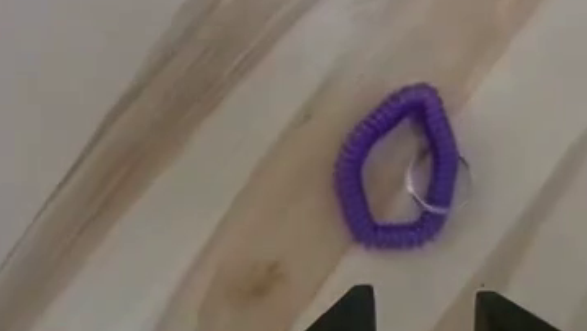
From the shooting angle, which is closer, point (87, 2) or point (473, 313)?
point (87, 2)

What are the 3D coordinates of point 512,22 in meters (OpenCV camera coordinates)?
(0.073, -0.048, 0.172)

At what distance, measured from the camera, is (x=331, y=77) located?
0.557 ft

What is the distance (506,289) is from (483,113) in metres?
0.07

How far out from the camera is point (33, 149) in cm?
16.7

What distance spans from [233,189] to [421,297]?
7.7 centimetres

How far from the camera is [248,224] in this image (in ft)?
0.57

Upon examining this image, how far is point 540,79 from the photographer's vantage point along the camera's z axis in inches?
6.90

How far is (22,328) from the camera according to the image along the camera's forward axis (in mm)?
174

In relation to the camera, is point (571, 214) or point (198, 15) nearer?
point (198, 15)

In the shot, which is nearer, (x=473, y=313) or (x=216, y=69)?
(x=216, y=69)

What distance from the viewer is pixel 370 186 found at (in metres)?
0.18

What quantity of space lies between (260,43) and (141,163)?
0.05 m

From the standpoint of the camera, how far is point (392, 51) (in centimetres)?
17.0

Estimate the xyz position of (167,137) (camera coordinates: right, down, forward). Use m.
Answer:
(-0.037, -0.008, 0.169)

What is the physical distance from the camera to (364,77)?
171mm

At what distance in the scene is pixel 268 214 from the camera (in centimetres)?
17.5

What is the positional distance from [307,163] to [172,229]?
47 mm

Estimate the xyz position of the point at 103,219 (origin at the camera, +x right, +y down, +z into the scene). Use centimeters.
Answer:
(-5.7, 1.7, 17.1)

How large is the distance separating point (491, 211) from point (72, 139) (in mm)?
137
